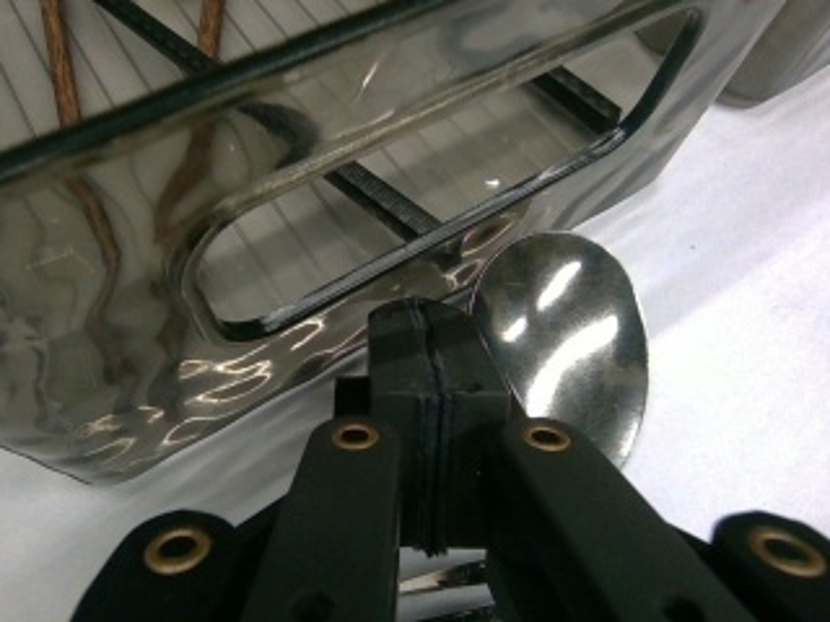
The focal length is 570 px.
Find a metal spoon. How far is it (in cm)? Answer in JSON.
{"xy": [571, 340], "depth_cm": 9.1}
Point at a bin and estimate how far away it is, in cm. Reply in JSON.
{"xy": [11, 296], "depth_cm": 5.1}
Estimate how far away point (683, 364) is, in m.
0.12
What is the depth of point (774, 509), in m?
0.11
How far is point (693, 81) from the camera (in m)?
0.10
